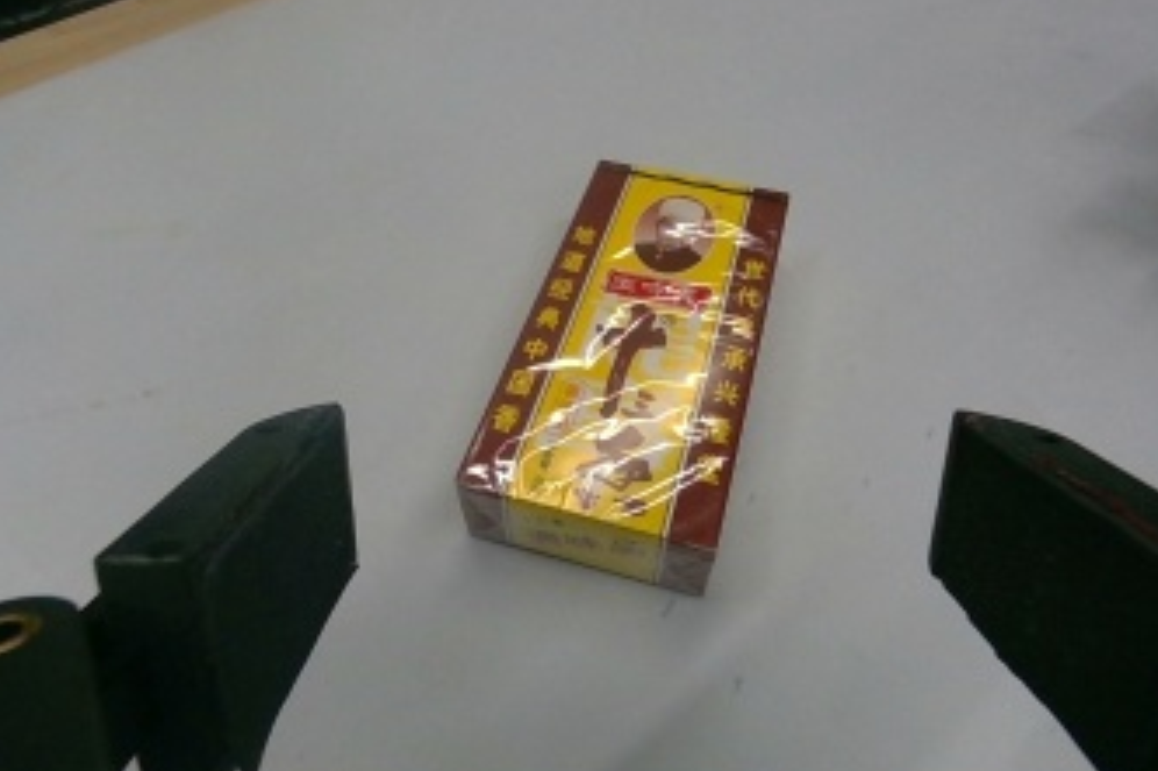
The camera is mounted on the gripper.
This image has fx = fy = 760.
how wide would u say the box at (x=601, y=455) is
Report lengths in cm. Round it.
6 centimetres
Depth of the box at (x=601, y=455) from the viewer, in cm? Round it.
17 centimetres
